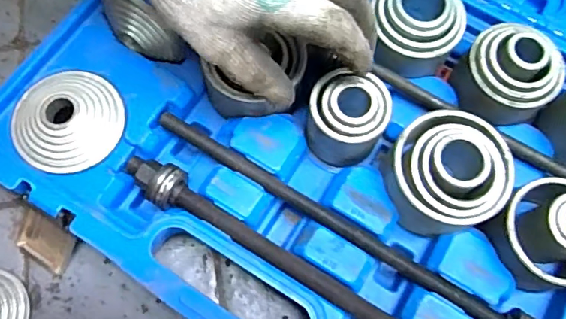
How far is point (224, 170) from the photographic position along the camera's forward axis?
1.252ft

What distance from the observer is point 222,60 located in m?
0.316

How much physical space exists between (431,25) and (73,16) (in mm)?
295

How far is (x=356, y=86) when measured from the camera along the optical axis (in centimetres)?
36.5

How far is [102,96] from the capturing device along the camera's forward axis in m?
0.396

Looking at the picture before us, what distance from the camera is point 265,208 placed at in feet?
1.242

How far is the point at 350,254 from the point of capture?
36.2 cm

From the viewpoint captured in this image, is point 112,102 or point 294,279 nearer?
point 294,279

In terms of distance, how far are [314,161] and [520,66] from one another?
0.178 m

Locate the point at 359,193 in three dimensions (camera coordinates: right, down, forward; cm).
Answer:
(6.0, 2.7, 37.7)

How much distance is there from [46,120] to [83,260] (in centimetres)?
11.9

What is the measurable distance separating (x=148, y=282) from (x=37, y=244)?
4.80 inches

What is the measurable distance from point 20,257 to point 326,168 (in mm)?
263

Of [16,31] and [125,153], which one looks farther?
[16,31]

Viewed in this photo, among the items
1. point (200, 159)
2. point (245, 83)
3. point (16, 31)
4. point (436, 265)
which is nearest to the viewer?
point (245, 83)

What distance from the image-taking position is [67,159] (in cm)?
37.7

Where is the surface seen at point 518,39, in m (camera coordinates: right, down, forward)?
(0.187, -0.095, 0.383)

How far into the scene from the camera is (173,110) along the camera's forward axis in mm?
403

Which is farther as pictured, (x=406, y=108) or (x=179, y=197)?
(x=406, y=108)

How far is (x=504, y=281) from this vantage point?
0.360 meters

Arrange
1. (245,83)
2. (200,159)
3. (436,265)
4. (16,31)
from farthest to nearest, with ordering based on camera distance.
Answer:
(16,31)
(200,159)
(436,265)
(245,83)

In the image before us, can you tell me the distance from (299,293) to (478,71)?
0.736ft

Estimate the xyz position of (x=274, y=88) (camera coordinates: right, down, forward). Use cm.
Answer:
(-0.6, -4.9, 33.3)
